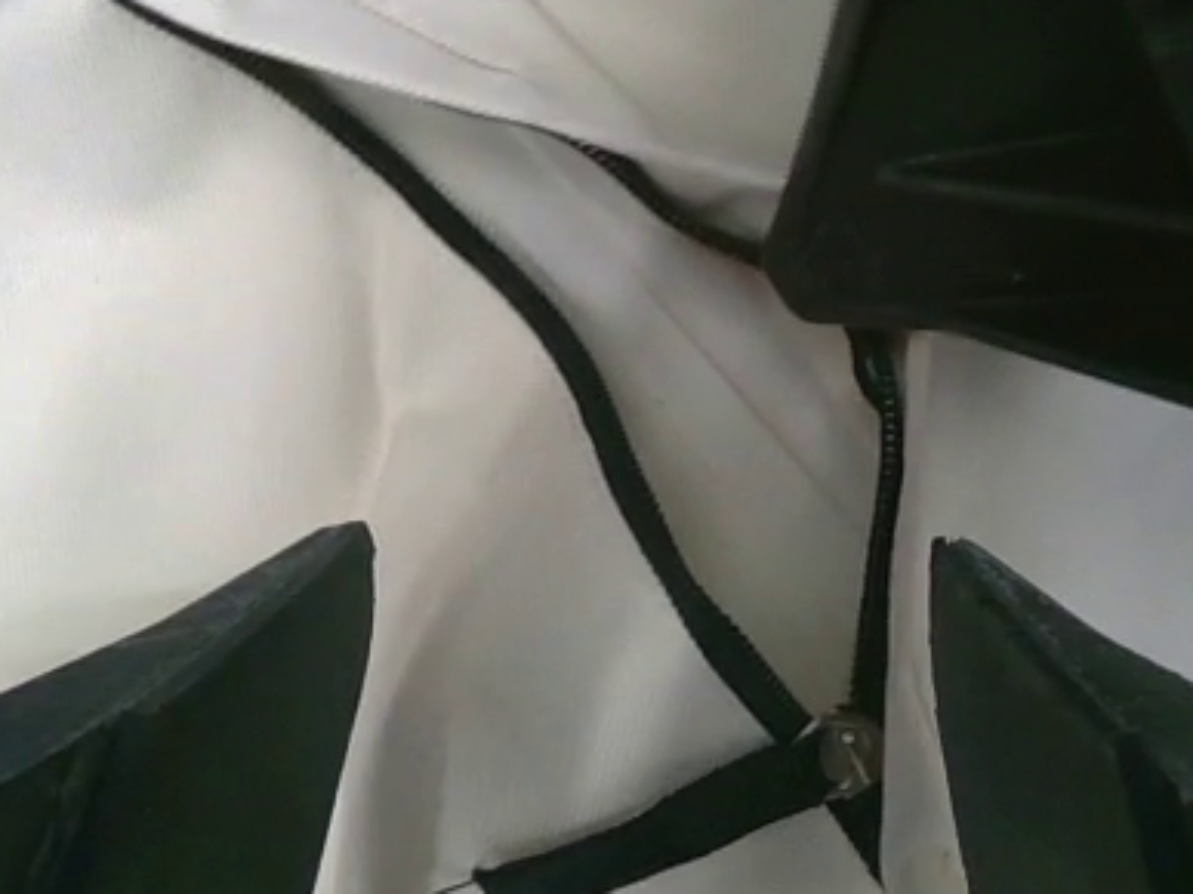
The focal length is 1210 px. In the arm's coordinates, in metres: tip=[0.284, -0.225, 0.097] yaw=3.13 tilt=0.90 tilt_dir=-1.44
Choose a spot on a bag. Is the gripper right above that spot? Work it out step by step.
Bag: pixel (16, 291)
Spot straight below the gripper: (689, 535)
Error right in the picture ≈ -0.103 m
Error up in the picture ≈ 0.036 m
Picture right, in the arm's axes = (cos(yaw), sin(yaw)) = (cos(3.13), sin(3.13)) = (-1.000, 0.012)
Picture up, in the arm's axes = (-sin(yaw), cos(yaw)) = (-0.012, -1.000)
Move = error right × picture right + error up × picture up = -0.103 × (-1.000, 0.012) + 0.036 × (-0.012, -1.000) = (0.103, -0.037) m
Goal = tip + move = (0.284, -0.225) + (0.103, -0.037) = (0.387, -0.262) m
Distance to move = √(0.103² + (-0.037)²) = 0.109 m
Lined up (within 0.02 m)? 0.109 ≥ 0.02, so no
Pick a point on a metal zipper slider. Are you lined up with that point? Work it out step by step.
Metal zipper slider: pixel (849, 747)
Spot straight below the gripper: (689, 535)
Error right in the picture ≈ 0.024 m
Error up in the picture ≈ -0.031 m
Picture right, in the arm's axes = (cos(yaw), sin(yaw)) = (cos(3.13), sin(3.13)) = (-1.000, 0.012)
Picture up, in the arm's axes = (-sin(yaw), cos(yaw)) = (-0.012, -1.000)
Move = error right × picture right + error up × picture up = 0.024 × (-1.000, 0.012) + (-0.031) × (-0.012, -1.000) = (-0.024, 0.031) m
Goal = tip + move = (0.284, -0.225) + (-0.024, 0.031) = (0.260, -0.194) m
Distance to move = √((-0.024)² + 0.031²) = 0.039 m
Lined up (within 0.02 m)? 0.039 ≥ 0.02, so no
